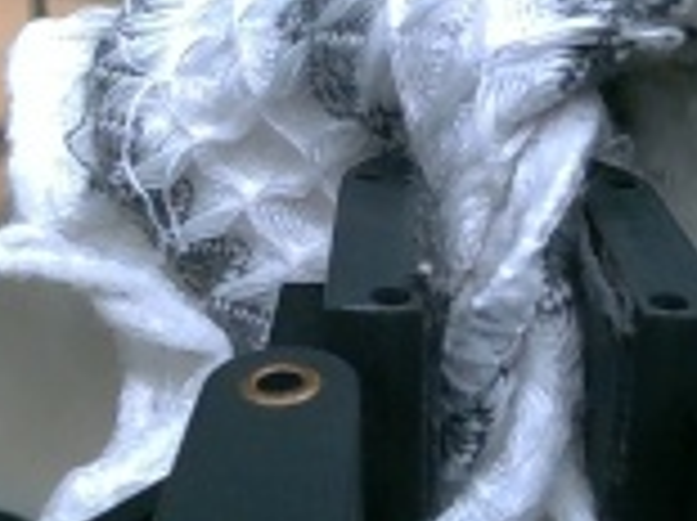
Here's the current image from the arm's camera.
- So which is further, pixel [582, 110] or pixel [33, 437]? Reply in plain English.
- Given pixel [582, 110] and pixel [33, 437], the farther one from the lens is pixel [33, 437].
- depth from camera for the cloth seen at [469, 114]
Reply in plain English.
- In camera coordinates, the cloth seen at [469, 114] has a depth of 3.6 in.
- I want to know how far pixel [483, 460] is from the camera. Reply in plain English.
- Pixel [483, 460] appears at a camera distance of 3.4 in.
